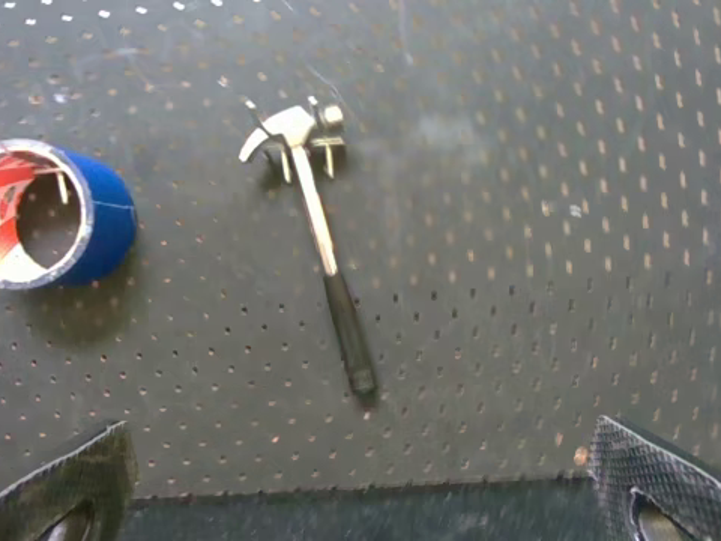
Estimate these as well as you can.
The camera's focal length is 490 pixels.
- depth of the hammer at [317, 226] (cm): 33.1
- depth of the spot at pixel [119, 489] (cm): 9.1
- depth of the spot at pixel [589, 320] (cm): 33.3
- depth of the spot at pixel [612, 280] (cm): 33.0
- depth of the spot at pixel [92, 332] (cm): 34.7
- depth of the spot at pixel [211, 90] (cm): 33.4
